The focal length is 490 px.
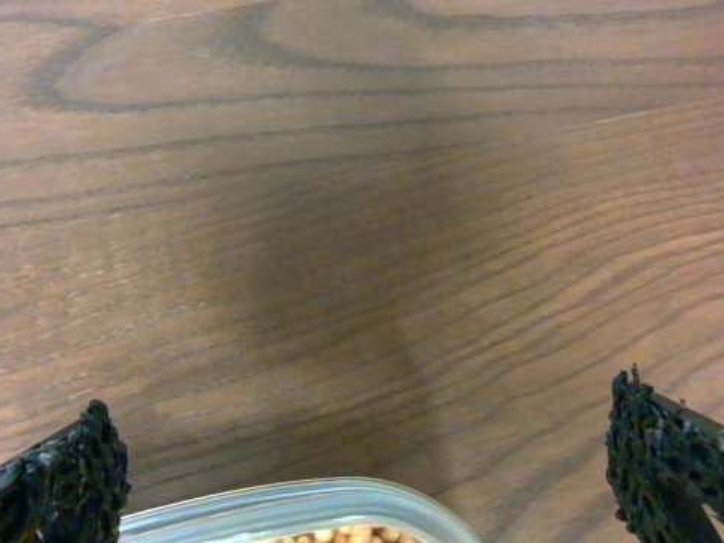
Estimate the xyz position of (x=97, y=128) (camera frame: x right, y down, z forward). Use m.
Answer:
(-0.123, -0.066, 0.223)

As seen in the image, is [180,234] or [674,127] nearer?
[180,234]

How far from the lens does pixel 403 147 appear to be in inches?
9.32

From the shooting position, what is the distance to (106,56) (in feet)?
0.765

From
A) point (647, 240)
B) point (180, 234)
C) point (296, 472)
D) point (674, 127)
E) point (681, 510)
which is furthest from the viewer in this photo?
point (674, 127)

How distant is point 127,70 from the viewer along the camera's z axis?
23.3cm

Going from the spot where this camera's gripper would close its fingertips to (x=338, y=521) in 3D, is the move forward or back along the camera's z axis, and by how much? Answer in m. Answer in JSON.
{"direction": "forward", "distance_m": 0.033}

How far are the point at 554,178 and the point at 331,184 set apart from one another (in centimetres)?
10.9

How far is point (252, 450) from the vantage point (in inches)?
7.60

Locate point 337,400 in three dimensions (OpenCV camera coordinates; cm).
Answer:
(-1.0, 5.3, 20.1)

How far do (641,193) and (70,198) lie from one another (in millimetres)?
270

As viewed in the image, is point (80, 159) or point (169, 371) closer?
point (169, 371)

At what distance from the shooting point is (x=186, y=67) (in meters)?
0.236

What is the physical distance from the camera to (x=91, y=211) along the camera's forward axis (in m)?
0.212

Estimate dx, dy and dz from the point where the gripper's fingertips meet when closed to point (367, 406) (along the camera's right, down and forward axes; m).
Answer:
(0.005, 0.021, 0.107)

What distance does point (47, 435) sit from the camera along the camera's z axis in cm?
18.6

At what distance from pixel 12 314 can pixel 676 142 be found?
0.324 metres

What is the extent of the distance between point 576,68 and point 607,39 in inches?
1.12

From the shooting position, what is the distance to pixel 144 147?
0.223 m

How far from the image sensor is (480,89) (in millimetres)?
251

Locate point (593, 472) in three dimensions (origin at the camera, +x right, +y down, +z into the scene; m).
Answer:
(0.096, 0.084, 0.205)

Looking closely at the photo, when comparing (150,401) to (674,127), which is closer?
(150,401)

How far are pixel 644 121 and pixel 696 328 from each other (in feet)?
0.356

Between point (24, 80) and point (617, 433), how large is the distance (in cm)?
27.4

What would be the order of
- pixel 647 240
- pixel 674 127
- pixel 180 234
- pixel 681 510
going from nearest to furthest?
pixel 681 510 < pixel 180 234 < pixel 647 240 < pixel 674 127

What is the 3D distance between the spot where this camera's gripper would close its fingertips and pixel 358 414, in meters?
0.109

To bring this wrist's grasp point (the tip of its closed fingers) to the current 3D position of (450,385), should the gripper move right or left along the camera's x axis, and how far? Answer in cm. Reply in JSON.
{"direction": "right", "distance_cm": 4.0}
